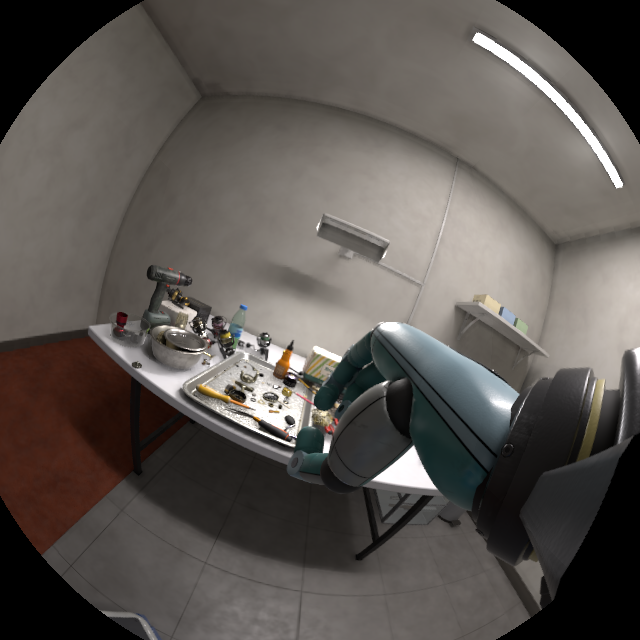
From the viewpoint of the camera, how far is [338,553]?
63.6 cm

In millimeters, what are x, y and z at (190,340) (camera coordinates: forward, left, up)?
(618, 414, -66)

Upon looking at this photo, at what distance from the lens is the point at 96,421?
0.668 meters

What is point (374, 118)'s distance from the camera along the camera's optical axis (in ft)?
3.627

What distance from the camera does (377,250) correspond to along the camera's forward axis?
98.1cm

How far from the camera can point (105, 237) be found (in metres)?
1.100

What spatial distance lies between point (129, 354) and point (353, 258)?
112.4cm

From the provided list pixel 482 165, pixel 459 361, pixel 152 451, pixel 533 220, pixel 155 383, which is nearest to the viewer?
pixel 459 361

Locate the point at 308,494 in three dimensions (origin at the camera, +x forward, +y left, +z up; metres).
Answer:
(1.025, 0.069, -1.043)

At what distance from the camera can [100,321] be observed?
50.02 inches

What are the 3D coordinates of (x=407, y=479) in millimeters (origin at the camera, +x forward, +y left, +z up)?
(430, -225, -410)

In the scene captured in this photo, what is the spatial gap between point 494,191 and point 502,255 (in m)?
0.535

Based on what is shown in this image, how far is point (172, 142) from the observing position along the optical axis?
3.750 feet

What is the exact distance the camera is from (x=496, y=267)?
1.165 metres

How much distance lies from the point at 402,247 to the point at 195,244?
1289 millimetres

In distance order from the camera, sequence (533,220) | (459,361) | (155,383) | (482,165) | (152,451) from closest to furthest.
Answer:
(459,361) → (155,383) → (152,451) → (482,165) → (533,220)

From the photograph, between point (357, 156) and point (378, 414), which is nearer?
point (378, 414)

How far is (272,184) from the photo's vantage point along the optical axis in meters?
1.169

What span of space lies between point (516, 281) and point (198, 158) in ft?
8.382

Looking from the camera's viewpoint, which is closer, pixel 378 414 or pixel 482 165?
pixel 378 414

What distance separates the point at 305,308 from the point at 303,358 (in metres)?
0.277

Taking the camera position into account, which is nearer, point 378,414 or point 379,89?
point 378,414

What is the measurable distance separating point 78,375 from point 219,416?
148.2cm
